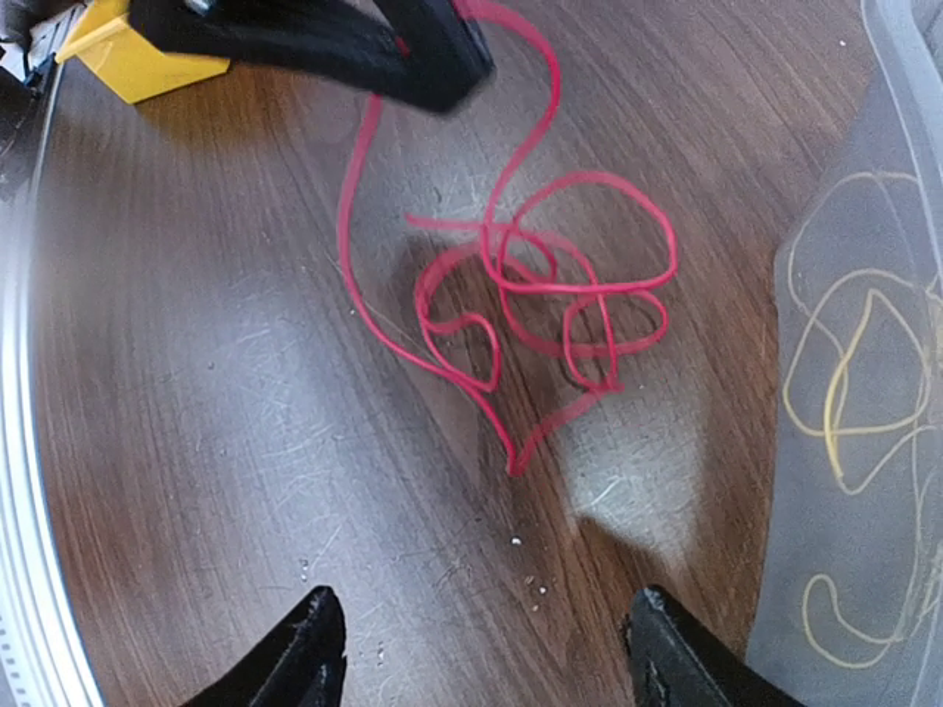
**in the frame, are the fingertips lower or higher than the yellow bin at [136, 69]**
lower

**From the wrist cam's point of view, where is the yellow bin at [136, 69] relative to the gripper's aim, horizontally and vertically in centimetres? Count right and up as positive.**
(-24, 16)

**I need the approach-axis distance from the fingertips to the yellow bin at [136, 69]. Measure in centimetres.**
24

